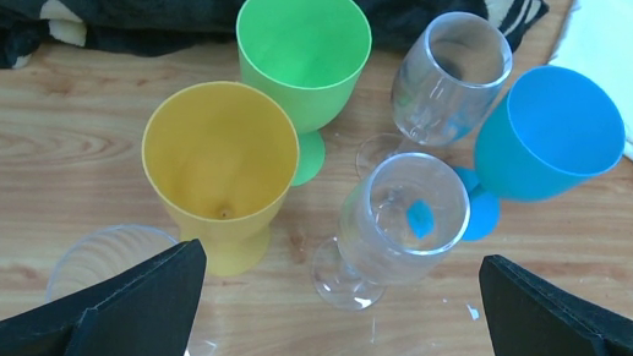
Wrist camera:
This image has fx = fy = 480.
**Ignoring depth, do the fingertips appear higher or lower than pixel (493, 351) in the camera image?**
higher

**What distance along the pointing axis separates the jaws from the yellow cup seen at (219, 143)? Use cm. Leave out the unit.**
15.0

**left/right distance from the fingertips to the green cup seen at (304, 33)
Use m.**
0.032 to the left

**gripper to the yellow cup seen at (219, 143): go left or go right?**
left

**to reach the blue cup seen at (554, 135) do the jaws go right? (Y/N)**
Y

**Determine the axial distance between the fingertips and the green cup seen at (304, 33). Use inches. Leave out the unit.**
9.1

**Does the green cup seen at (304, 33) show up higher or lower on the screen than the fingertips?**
higher

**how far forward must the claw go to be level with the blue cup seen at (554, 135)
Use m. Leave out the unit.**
0.186

